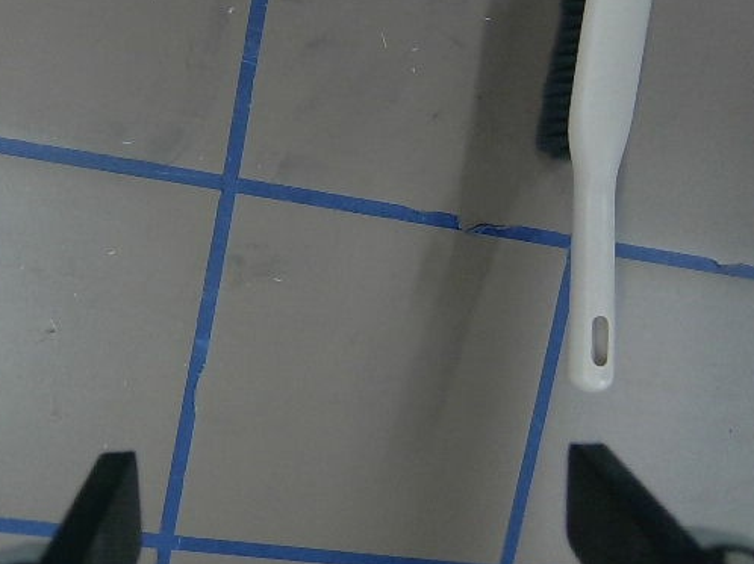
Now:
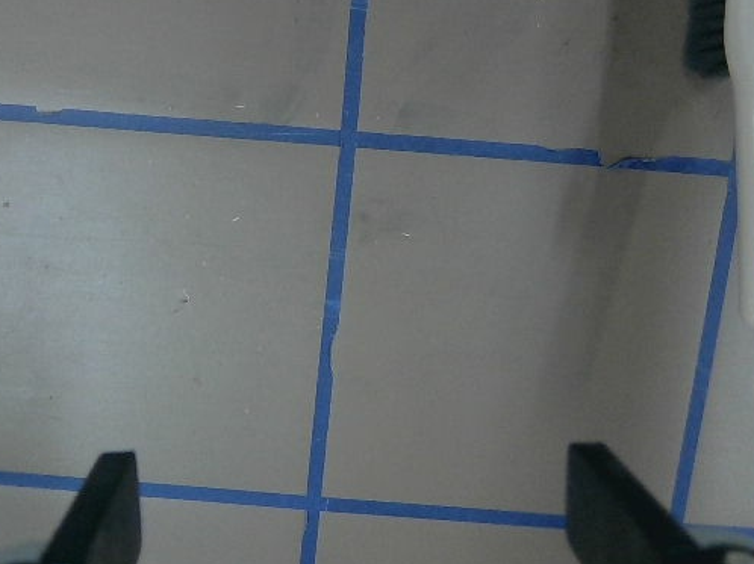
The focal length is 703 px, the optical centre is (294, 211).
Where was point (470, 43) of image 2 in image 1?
[349, 105]
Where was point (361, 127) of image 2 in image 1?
[242, 174]
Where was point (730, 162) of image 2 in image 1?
[569, 237]
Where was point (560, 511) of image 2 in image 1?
[403, 554]
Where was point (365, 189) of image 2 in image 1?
[242, 234]
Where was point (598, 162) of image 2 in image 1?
[457, 226]
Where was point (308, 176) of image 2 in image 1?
[187, 216]
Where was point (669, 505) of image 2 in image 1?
[501, 549]
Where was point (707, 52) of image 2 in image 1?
[555, 136]
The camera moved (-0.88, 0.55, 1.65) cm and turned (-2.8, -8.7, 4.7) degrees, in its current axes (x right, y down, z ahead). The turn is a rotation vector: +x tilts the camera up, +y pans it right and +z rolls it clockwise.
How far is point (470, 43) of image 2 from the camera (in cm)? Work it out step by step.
In image 1: (349, 105)
Lens distortion: small
With the camera's turn undone = (349, 105) rotated by (2.8, 8.7, -4.7) degrees = (449, 58)
Parallax in x = 449 − 470 = -21 px
Pixels from centre = 449 − 294 = 155 px
Depth = (focal length × move right − pixels from centre × move ahead) ÷ parallax = (703 × (-0.88) − 155 × 1.65) ÷ (-21) = (-618.64 − 255.75) ÷ (-21) = -874.39 ÷ (-21) = 41.6 cm
